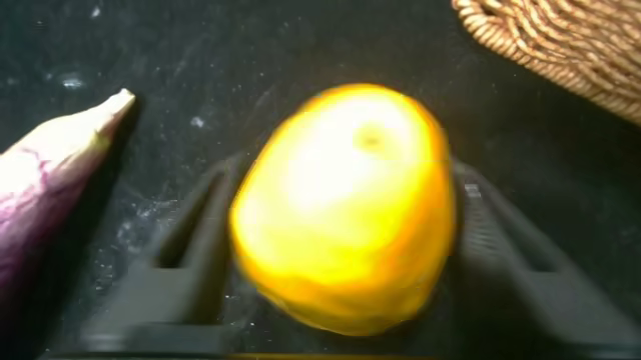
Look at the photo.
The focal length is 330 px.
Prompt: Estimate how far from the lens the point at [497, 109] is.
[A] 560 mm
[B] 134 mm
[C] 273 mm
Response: B

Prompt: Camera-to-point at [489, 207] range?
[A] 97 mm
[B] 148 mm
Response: A

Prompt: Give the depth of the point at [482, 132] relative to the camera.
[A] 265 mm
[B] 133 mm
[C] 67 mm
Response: B

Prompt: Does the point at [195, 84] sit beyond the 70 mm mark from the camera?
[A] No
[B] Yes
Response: B

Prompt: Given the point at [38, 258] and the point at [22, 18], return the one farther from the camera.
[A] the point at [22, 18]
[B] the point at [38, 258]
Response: A

